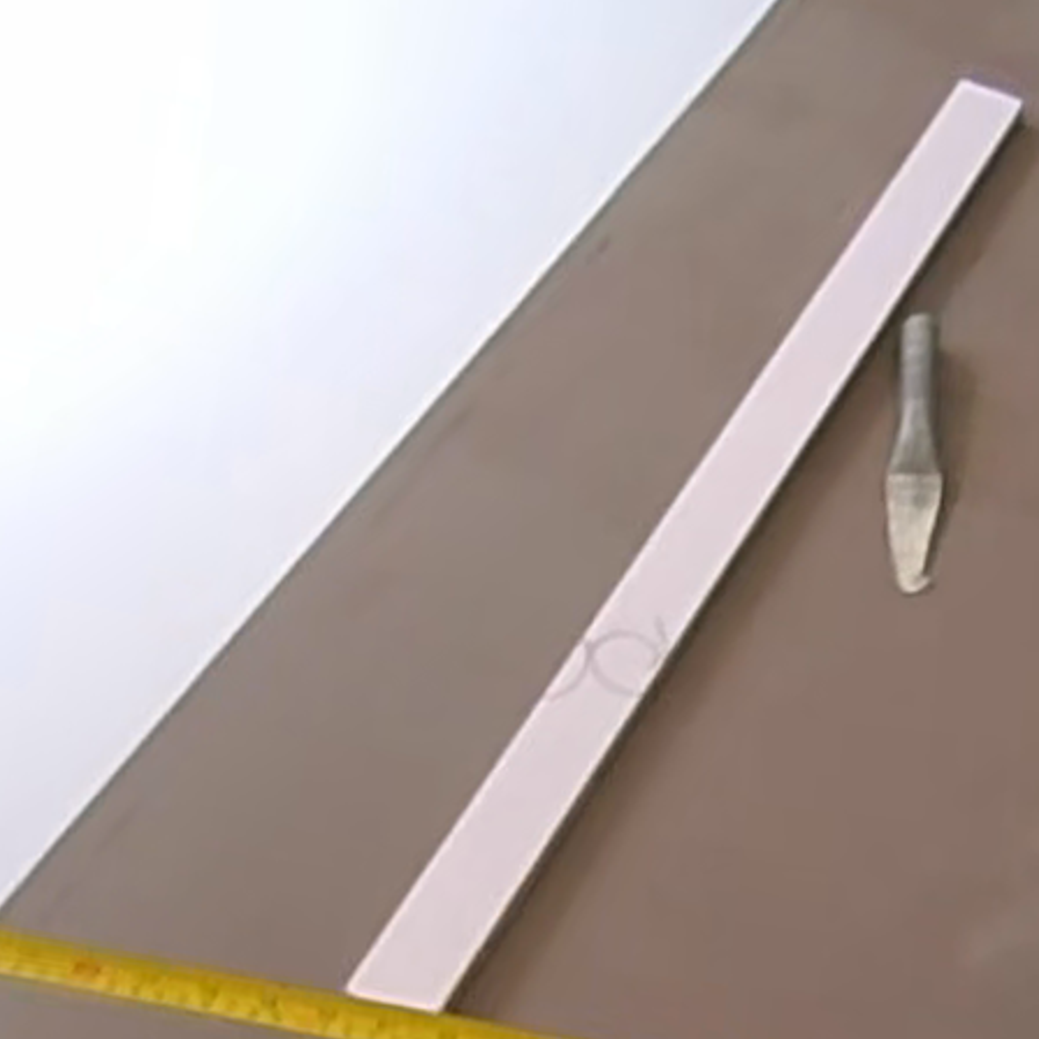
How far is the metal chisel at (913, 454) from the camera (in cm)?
110.7
